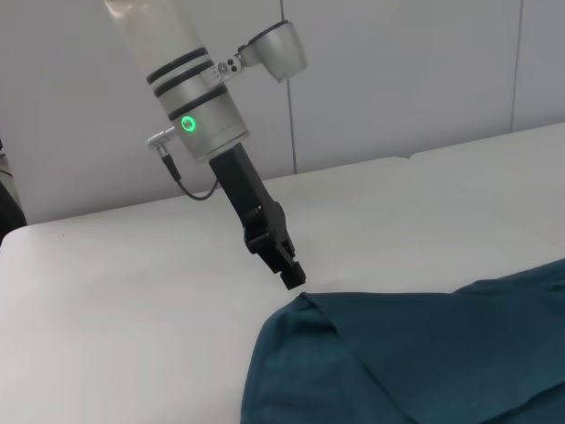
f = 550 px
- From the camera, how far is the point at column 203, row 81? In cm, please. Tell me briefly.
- That's 42.0 centimetres.
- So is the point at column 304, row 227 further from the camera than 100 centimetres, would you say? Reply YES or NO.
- NO
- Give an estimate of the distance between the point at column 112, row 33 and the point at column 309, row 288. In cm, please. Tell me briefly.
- The distance is about 41.9 centimetres.
